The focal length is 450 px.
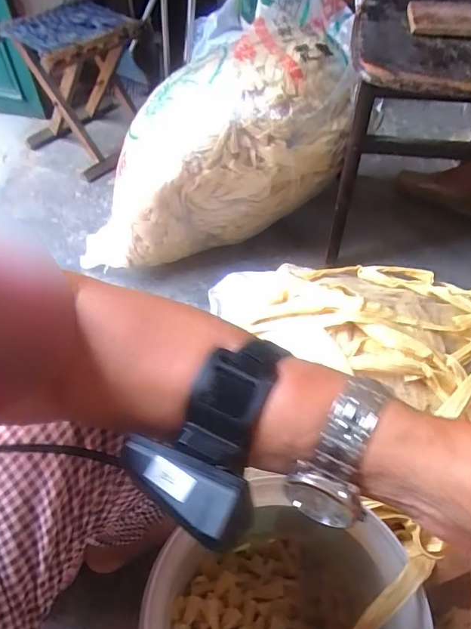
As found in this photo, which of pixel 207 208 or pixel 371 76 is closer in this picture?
pixel 371 76

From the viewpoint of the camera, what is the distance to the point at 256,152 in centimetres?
86.8

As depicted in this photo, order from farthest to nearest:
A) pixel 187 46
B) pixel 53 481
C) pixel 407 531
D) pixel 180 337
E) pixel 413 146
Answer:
pixel 187 46 > pixel 413 146 > pixel 407 531 > pixel 53 481 > pixel 180 337

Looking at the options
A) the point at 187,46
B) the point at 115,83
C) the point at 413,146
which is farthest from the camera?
the point at 187,46

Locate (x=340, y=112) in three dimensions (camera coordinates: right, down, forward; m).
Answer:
(0.192, -0.355, 0.869)

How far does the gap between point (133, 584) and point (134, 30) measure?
4.077 ft

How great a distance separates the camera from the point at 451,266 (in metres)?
1.096

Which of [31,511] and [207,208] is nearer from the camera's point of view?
[31,511]

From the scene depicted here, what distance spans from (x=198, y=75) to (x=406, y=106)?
0.904m

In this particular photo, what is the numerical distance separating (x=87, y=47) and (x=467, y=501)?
1256mm

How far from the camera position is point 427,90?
0.735 m

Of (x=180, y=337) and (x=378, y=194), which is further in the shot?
(x=378, y=194)

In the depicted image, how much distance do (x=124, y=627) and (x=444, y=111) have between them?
1.615 m

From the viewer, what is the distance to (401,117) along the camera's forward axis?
159.0 centimetres

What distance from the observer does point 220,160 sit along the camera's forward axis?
0.878m

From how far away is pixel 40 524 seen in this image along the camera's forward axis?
31.0 cm

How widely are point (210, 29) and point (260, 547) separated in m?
1.489

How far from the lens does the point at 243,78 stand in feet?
2.945

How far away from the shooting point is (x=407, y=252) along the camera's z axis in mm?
1114

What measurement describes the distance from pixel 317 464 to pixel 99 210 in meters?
1.156

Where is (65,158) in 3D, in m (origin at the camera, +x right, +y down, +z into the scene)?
(-0.497, -0.438, 1.398)

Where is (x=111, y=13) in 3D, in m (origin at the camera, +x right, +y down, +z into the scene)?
(-0.314, -0.744, 1.267)

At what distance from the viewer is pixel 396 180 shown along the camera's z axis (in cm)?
123.4
